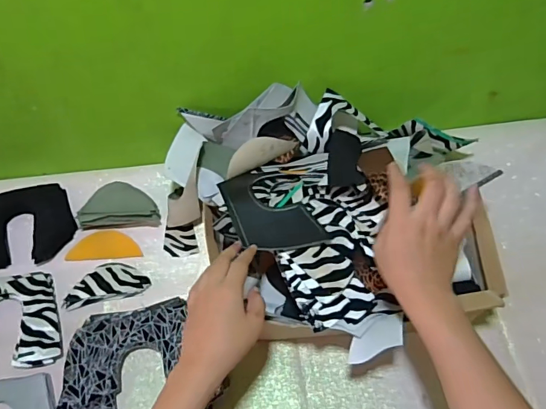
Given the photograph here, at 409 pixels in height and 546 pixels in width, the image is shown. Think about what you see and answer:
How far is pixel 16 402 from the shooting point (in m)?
0.54

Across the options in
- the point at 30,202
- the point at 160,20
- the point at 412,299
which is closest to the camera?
the point at 412,299

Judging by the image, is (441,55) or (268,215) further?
(441,55)

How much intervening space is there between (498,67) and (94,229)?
66.0 centimetres

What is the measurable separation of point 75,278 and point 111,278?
5.6 centimetres

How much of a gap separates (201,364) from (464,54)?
0.55m

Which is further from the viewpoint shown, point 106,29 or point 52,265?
point 52,265

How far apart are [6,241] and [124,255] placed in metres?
0.19

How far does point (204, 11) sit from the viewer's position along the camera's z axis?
52.1cm

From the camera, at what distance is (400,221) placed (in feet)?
1.50

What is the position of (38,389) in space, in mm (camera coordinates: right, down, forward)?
(-295, 232, 548)

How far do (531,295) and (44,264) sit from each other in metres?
0.68

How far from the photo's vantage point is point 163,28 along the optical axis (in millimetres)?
540

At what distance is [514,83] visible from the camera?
28.17 inches

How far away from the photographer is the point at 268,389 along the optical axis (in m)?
0.57

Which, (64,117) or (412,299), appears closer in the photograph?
(412,299)

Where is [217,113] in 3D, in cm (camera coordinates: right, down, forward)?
(-8.2, -13.4, 65.1)

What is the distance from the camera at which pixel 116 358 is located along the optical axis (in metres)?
0.56

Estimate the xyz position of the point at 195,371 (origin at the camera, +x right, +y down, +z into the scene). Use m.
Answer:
(-0.068, 0.147, 0.394)

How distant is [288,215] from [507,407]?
27.8 centimetres

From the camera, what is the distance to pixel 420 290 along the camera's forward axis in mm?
441

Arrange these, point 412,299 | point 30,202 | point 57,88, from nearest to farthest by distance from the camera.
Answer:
point 412,299 → point 57,88 → point 30,202

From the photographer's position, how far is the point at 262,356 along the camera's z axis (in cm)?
59.0
